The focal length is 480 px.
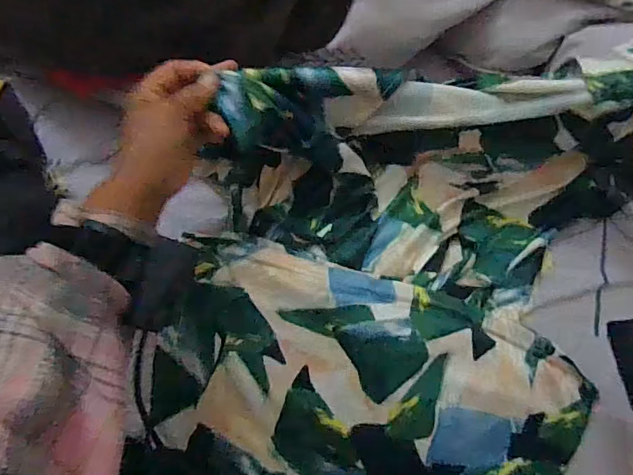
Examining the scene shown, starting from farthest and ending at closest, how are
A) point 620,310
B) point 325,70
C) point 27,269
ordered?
1. point 620,310
2. point 325,70
3. point 27,269

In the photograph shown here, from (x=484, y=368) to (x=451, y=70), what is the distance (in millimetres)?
328

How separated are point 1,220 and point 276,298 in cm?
26.7

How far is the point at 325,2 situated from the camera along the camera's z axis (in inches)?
18.17

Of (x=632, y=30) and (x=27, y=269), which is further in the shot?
(x=632, y=30)

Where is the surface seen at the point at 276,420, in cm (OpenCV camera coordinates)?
(-3.9, 18.3, 48.6)

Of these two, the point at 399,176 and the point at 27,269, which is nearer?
the point at 27,269

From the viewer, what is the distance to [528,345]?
18.76 inches

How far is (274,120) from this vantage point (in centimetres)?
46.2

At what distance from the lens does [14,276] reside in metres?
0.318

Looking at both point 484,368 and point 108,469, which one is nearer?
point 108,469

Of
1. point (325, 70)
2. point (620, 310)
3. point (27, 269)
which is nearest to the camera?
point (27, 269)

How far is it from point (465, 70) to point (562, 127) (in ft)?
0.439

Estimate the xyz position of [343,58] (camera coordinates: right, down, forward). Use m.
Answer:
(0.029, -0.186, 0.490)

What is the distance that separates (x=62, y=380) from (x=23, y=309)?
0.171 feet

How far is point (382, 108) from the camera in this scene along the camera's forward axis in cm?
45.7

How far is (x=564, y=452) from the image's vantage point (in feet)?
1.535

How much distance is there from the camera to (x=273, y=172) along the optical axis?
53.0 centimetres

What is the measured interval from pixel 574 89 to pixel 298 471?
446 millimetres

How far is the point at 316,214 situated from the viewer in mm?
522

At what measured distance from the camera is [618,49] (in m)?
0.463

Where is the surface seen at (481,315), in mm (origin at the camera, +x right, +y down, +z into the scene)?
(169, 80, 488)

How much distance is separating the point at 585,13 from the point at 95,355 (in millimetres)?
540
